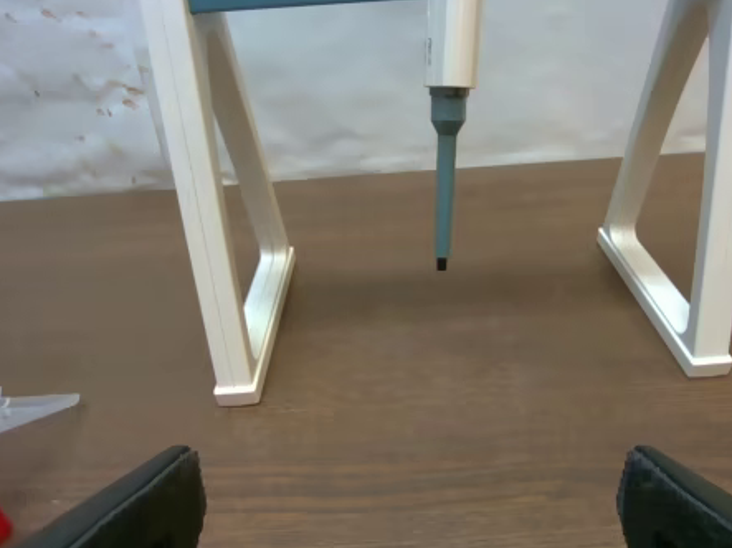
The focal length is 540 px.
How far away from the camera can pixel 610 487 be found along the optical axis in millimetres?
253

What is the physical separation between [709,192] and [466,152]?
1.115ft

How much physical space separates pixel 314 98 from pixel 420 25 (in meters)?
0.128

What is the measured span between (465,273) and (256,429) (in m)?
0.201

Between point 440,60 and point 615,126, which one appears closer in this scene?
point 440,60

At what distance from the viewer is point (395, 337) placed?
0.367 metres

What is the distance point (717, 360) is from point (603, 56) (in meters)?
0.365

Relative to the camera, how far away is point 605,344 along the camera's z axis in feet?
1.113

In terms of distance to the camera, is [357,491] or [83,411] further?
[83,411]

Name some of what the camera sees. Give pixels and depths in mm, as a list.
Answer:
- hanging pipette (453,51): 231 mm

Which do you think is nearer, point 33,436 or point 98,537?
point 98,537

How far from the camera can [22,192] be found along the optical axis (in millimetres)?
630

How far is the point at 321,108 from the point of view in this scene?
0.573 m

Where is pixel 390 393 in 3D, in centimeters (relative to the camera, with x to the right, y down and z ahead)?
(1.6, 7.2, 32.4)

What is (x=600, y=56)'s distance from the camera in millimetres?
537

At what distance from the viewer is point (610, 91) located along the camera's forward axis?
0.553 metres

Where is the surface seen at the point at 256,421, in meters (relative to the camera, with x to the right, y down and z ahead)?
(-0.062, 0.086, 0.317)

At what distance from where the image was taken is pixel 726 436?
0.269m
